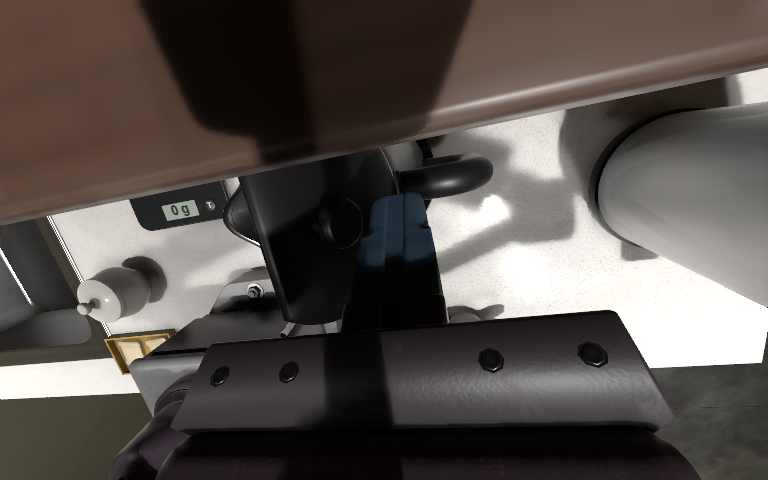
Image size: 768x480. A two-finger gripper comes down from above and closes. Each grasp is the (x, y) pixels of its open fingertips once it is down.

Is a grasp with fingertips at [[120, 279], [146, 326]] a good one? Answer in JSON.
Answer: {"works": false, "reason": "finger_hits_object"}

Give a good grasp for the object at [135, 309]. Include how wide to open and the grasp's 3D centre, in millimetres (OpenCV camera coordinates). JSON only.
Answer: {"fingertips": [[86, 275], [121, 322]], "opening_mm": 90, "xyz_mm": [-450, 96, 481]}

